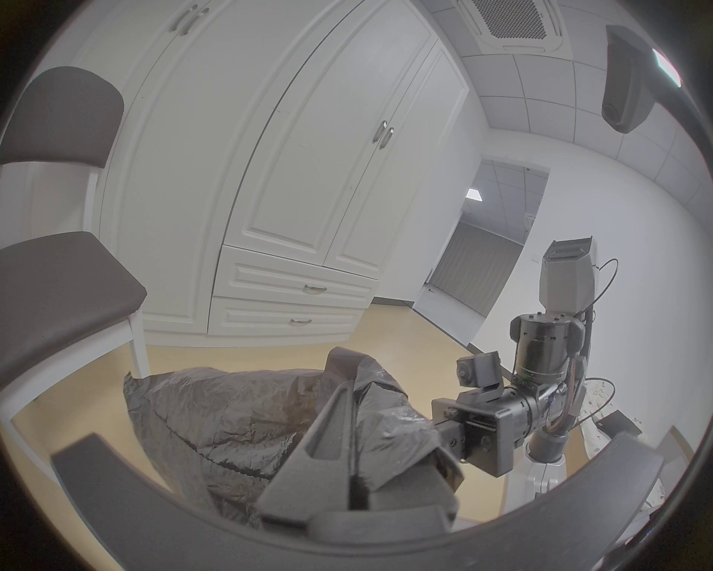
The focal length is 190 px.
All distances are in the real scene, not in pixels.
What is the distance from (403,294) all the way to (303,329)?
5.707 ft

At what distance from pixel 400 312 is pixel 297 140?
2.036 m

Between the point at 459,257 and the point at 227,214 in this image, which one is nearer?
the point at 227,214

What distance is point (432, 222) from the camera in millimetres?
2081

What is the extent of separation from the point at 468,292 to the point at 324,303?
611.9 cm

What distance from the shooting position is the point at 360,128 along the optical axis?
23.17 inches

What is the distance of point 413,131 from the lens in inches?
28.07

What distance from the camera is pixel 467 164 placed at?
1.959 m

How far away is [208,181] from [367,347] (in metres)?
1.183

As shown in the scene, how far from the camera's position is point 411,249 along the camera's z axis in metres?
2.079

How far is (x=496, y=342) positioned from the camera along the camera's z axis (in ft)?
5.774

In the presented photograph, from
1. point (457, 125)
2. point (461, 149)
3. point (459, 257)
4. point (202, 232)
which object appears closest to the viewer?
point (202, 232)

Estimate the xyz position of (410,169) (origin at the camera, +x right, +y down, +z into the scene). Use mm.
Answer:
(257, -564, 823)

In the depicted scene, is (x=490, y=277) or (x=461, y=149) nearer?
(x=461, y=149)

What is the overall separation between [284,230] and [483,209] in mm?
5850

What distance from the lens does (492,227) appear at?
517.3 centimetres

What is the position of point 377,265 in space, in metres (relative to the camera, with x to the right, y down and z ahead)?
(0.110, -0.114, 1.014)

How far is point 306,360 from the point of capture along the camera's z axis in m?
0.880

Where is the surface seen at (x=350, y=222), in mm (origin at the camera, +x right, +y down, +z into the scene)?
(-25, -270, 782)

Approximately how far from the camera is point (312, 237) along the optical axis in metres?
0.713

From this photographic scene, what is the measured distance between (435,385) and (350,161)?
1.327 meters

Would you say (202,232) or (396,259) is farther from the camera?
(396,259)

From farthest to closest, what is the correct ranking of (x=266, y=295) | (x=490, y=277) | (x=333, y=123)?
(x=490, y=277), (x=266, y=295), (x=333, y=123)
